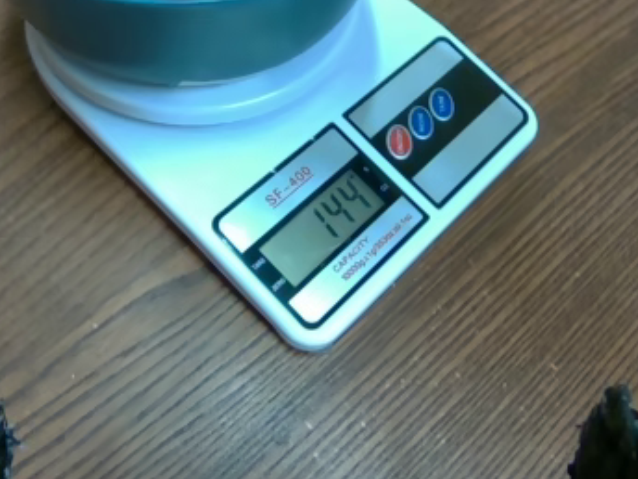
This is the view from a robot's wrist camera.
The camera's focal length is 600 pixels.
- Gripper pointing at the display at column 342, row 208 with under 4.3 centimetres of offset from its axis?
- Yes
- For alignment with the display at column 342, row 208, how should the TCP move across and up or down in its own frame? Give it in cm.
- It's 1.5 centimetres to the right and 2.8 centimetres down.
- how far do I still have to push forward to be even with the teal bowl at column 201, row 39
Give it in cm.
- 11.8 centimetres along the approach axis.
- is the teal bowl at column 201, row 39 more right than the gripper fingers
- No
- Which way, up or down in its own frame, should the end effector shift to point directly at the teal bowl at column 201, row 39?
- You'd move up.
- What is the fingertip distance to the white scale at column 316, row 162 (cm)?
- Looks like 15.5 centimetres.
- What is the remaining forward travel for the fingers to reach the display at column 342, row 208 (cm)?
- 14.2 centimetres ahead.
